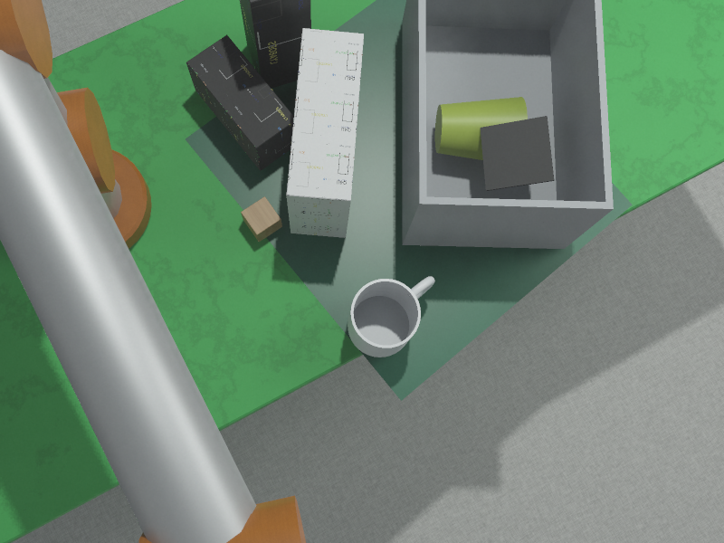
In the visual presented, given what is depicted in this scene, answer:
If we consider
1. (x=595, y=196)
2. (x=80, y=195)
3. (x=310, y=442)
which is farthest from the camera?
(x=310, y=442)

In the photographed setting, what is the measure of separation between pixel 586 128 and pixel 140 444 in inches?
23.51

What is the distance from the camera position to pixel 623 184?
1.02 m

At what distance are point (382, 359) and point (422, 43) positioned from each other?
1.183 ft

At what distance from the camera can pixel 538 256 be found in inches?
39.11

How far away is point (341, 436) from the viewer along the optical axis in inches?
60.35

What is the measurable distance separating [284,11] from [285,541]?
55.2 centimetres

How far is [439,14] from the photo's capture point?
1020 millimetres

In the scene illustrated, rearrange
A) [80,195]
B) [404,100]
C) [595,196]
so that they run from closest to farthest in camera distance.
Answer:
[80,195], [595,196], [404,100]

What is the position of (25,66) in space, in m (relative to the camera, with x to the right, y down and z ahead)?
(-0.245, -0.150, 0.592)

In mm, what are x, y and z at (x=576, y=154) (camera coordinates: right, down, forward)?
(247, -135, 931)

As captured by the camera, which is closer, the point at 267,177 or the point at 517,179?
the point at 517,179

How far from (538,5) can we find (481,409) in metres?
0.81

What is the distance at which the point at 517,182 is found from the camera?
2.999ft

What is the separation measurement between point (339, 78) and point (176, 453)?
1.534ft

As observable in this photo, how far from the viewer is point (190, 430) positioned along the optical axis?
22.12 inches

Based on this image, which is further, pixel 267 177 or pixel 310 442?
pixel 310 442

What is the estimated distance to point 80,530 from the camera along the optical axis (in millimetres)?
1471

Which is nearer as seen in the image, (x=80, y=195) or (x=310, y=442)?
(x=80, y=195)

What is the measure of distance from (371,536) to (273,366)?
0.68m

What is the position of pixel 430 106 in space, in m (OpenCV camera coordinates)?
(0.086, -0.209, 1.025)

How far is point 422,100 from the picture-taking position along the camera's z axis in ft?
2.77

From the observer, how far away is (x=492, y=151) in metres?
0.93
